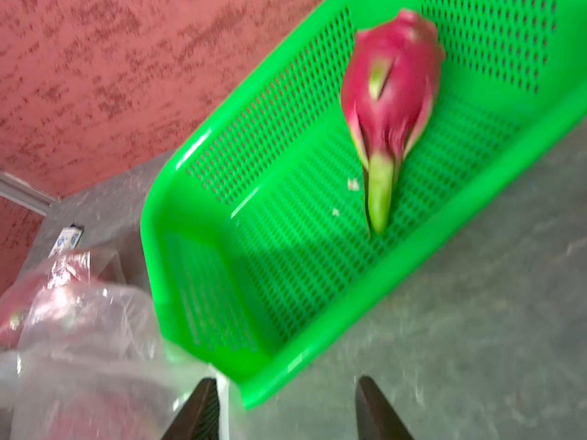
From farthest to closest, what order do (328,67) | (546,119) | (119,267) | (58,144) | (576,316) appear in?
1. (58,144)
2. (119,267)
3. (328,67)
4. (576,316)
5. (546,119)

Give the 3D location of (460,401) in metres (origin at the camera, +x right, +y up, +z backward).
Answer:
(0.114, -0.116, -0.221)

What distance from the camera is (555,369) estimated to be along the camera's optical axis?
0.205 m

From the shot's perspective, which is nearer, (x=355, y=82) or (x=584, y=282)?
(x=584, y=282)

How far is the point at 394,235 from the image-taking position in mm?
289

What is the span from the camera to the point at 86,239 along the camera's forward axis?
1.924ft

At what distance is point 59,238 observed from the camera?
1.992 ft

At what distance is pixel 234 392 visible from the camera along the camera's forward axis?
196mm

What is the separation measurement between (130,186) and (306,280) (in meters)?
0.439

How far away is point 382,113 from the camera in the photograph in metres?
0.274

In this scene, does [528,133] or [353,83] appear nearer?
[528,133]

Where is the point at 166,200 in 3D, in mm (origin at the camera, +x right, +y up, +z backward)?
(-142, 21, -350)

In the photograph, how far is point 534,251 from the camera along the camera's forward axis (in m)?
0.236

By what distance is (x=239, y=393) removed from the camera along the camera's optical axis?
0.638 ft

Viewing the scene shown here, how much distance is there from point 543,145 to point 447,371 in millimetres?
153

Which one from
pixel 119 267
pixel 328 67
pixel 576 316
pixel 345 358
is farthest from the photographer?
pixel 119 267

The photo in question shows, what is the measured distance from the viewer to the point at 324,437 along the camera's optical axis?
0.821ft

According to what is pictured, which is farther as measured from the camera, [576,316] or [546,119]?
[576,316]

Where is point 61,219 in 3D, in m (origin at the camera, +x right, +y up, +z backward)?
(-0.510, 0.002, -0.682)

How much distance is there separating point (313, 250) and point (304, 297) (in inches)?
1.81

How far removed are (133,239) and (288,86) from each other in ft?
1.119

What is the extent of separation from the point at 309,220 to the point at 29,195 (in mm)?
777

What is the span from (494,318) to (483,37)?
0.222 metres
